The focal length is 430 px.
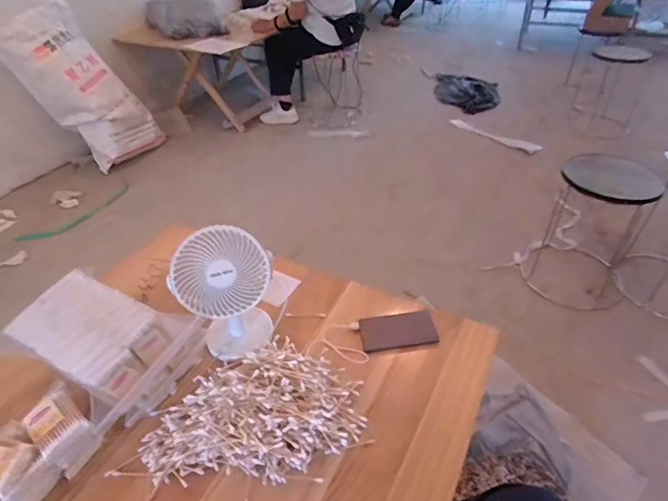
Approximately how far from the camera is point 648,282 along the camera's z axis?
1490 mm

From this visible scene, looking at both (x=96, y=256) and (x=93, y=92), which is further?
(x=93, y=92)

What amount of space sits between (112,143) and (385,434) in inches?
85.47

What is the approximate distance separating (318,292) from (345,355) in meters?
0.156

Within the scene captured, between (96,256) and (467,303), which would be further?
(96,256)

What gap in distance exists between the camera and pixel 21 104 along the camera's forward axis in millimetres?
2107

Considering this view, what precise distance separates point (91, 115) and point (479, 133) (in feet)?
7.038

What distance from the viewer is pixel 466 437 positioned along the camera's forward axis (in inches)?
24.57

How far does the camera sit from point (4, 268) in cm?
172.9

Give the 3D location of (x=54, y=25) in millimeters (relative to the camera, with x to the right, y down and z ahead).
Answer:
(-1299, -1051, 2047)

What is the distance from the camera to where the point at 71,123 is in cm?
215.2

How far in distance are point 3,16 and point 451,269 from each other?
2.188m

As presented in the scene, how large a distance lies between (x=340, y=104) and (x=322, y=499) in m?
2.611

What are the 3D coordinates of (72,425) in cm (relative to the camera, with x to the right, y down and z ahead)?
(-32.6, 21.9, 54.8)

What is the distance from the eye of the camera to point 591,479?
37.32 inches

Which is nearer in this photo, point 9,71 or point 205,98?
point 9,71

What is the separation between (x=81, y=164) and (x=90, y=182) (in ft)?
0.750

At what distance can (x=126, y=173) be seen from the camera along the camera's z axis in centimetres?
225.0

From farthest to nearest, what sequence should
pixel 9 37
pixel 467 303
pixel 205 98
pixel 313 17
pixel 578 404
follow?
pixel 205 98 > pixel 313 17 > pixel 9 37 > pixel 467 303 > pixel 578 404

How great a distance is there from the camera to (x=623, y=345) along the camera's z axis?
4.283 feet

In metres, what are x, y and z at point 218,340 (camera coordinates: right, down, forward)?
(-0.200, 0.157, 0.753)

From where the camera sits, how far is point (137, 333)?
0.588 meters

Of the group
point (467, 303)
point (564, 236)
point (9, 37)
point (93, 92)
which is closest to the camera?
point (467, 303)
